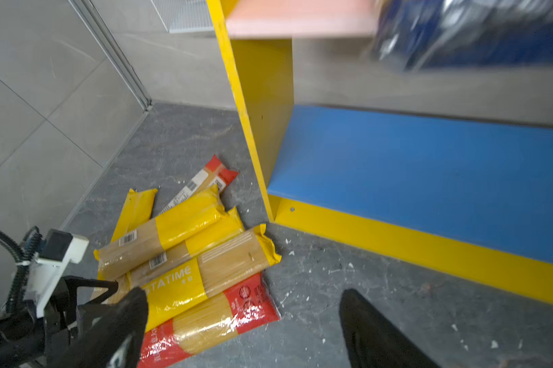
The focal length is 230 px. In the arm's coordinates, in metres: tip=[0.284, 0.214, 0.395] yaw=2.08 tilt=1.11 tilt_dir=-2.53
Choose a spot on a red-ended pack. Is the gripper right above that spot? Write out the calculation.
Red-ended pack: pixel (241, 309)
Going straight down, the gripper lands at: (286, 333)
Error right in the image ≈ -0.074 m
Error up in the image ≈ 0.033 m
Image right, in the arm's axes = (cos(yaw), sin(yaw)) = (cos(2.08), sin(2.08)) = (-0.487, 0.873)
Image up, in the arm's axes = (-sin(yaw), cos(yaw)) = (-0.873, -0.487)
Move = error right × image right + error up × image up = -0.074 × (-0.487, 0.873) + 0.033 × (-0.873, -0.487) = (0.007, -0.081) m
Target = tip + move = (0.284, 0.214) + (0.007, -0.081) = (0.291, 0.133) m
Length of the move = √(0.007² + (-0.081)²) = 0.081 m
Lined up (within 0.02 m)? 0.081 ≥ 0.02, so no
